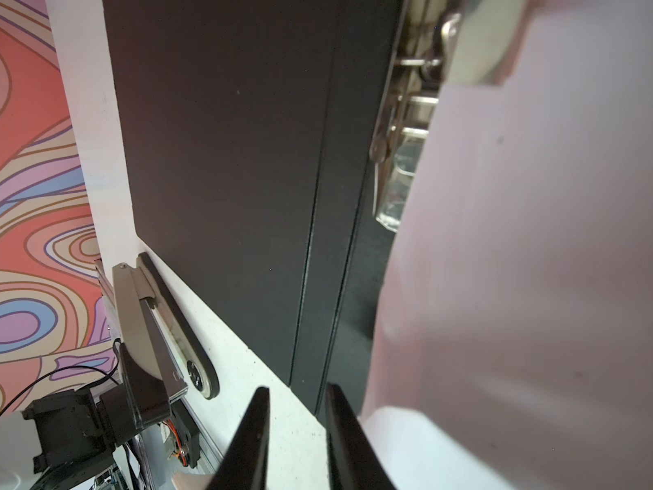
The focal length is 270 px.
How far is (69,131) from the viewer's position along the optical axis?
1.322 ft

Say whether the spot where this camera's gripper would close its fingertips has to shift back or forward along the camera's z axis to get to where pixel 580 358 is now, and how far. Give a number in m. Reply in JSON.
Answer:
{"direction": "back", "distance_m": 0.022}

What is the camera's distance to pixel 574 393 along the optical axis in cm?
7.4

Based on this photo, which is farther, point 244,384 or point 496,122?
point 244,384

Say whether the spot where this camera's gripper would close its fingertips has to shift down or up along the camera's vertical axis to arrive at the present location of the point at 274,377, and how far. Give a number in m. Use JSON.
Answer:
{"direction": "down", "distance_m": 0.025}

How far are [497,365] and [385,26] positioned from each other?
0.094m

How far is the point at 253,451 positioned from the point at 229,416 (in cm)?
20.0

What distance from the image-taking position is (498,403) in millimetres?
85

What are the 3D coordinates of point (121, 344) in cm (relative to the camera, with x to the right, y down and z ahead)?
(-17.1, 7.7, 20.9)

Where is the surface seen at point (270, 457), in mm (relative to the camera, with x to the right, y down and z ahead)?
(-41, 143, 195)

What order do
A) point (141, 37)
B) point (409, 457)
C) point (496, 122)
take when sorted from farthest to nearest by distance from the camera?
point (141, 37) → point (409, 457) → point (496, 122)

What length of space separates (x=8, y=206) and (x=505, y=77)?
24.61 inches

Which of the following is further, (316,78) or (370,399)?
(370,399)

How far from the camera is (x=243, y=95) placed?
12.0 cm

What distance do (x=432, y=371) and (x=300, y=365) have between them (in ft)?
0.228

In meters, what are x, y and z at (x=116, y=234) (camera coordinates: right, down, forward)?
(-0.286, -0.013, 0.340)

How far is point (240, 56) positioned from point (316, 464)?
202 millimetres

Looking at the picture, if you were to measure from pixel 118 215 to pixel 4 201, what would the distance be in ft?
0.835

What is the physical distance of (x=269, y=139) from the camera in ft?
0.381

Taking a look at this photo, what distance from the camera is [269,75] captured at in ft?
0.353

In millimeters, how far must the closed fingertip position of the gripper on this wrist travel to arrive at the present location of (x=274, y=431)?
113

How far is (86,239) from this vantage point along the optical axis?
0.471 m

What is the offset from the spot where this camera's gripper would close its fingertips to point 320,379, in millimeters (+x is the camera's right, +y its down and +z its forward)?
(9, 11, 40)

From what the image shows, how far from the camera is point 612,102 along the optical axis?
0.186 ft

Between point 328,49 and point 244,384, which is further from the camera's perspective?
point 244,384

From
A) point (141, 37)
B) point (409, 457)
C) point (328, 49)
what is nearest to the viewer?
point (328, 49)

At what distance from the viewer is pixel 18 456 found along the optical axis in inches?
8.31
